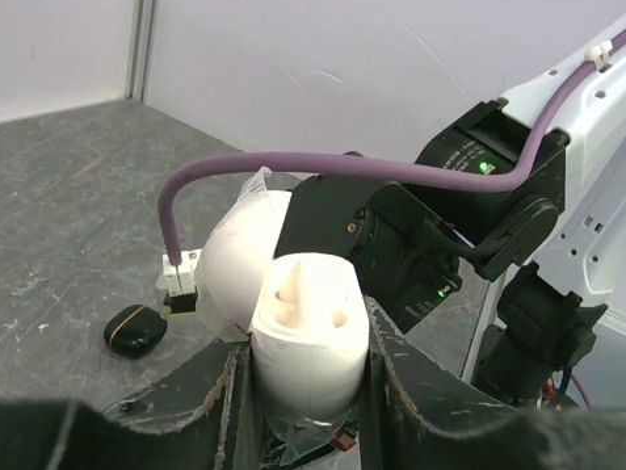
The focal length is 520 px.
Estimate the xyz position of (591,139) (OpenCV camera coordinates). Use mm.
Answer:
(158, -54, 289)

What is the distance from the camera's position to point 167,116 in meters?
0.924

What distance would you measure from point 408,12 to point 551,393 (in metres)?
0.543

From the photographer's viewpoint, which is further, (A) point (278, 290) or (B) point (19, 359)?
(B) point (19, 359)

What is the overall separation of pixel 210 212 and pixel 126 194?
0.357 ft

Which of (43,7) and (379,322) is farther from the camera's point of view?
(43,7)

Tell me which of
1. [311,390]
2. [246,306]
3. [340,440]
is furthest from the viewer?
[340,440]

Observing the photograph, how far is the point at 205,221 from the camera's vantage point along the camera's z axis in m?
0.670

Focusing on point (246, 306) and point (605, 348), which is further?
point (605, 348)

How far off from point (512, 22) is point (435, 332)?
1.410 feet

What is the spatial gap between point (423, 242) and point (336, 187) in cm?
5.6

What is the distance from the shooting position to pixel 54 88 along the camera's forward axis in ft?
2.720

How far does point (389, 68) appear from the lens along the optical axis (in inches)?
30.80

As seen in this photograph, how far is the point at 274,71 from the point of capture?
2.824 ft

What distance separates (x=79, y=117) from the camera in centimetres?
82.2

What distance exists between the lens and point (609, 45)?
11.85 inches

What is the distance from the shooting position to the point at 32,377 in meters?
0.404

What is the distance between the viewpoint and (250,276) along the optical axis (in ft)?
0.398

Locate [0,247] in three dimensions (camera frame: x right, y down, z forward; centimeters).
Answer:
(-31.5, 1.3, 51.9)

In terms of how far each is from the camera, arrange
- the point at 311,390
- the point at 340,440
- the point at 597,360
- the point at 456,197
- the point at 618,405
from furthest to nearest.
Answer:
1. the point at 597,360
2. the point at 618,405
3. the point at 340,440
4. the point at 456,197
5. the point at 311,390

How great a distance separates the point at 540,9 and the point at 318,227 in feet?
1.955

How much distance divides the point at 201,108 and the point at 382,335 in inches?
35.17

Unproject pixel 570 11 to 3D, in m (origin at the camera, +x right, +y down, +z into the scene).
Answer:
(0.332, -0.289, 0.662)
